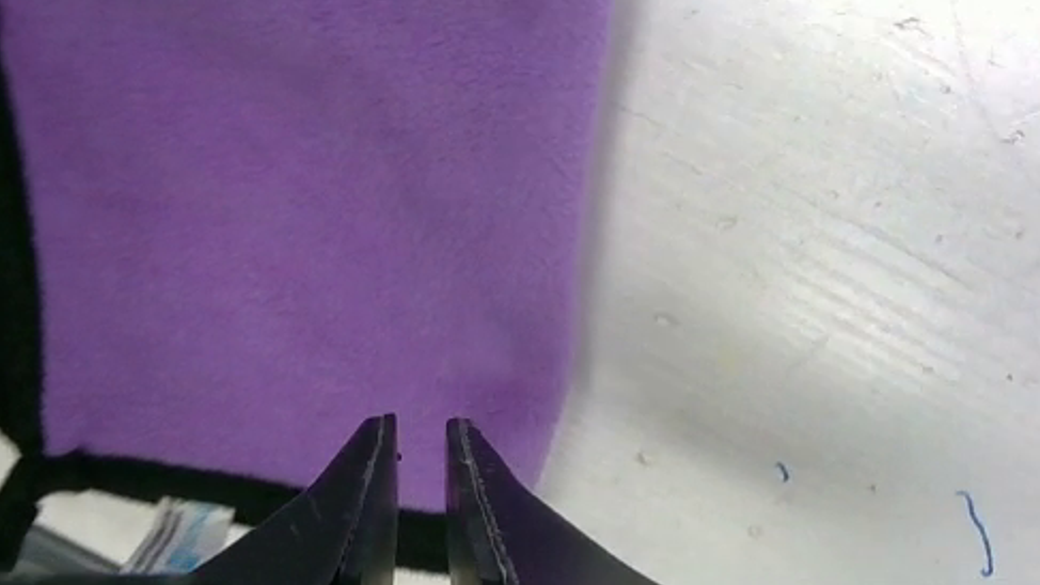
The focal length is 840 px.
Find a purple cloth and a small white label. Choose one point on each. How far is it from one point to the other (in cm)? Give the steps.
Purple cloth: at (304, 77), depth ~ 16.9 cm
Small white label: at (188, 532), depth ~ 22.7 cm
Gap across the image ~ 11.3 cm
Depth gap = 22.7 - 16.9 = 5.8 cm
Total distance = sqrt(gap across the image**2 + depth gap**2) = sqrt(11.3**2 + 5.8**2) = 12.7 cm
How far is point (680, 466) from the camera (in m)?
0.200
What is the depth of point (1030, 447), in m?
0.178
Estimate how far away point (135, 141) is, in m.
0.186
